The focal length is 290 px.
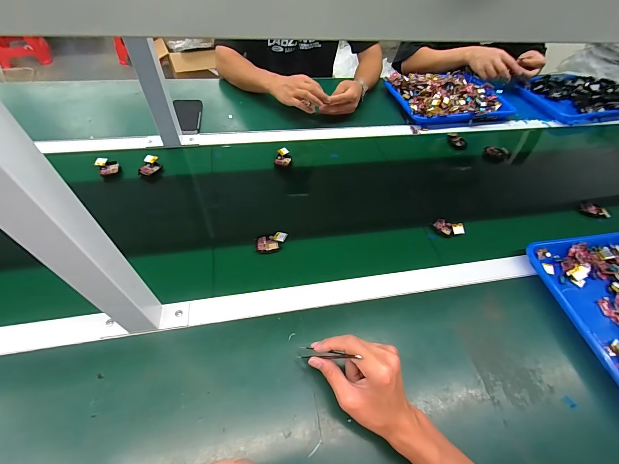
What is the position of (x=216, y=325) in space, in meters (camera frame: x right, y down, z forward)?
(-0.137, 0.139, 0.431)

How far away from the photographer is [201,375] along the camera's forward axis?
1.281 ft

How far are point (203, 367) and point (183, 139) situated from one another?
51.8 cm

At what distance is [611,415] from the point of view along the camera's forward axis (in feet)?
1.343

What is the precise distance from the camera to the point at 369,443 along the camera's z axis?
357mm

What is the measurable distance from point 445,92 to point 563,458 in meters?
0.843

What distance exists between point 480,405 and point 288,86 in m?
0.738

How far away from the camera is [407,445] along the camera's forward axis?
0.325 metres

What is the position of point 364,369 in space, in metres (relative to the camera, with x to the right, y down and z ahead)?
(0.061, 0.152, 0.322)

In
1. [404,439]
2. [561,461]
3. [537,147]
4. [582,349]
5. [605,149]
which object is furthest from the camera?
[537,147]

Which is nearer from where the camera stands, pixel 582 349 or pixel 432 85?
pixel 582 349

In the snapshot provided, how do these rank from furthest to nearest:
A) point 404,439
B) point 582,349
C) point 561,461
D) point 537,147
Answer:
point 537,147
point 582,349
point 561,461
point 404,439

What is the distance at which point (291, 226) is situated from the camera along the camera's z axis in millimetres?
1284

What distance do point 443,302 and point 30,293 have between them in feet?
2.574

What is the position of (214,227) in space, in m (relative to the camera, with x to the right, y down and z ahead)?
(-0.329, -0.016, 1.006)

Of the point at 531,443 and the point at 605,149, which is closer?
the point at 531,443

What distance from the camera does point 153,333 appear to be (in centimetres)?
41.7

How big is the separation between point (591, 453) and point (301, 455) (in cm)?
37.9

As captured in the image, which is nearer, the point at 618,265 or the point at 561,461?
the point at 561,461

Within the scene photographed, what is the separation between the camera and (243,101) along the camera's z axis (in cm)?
82.3

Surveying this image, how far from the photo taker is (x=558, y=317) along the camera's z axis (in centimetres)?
48.5

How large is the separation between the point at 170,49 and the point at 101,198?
1.975 metres

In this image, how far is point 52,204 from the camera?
0.764ft
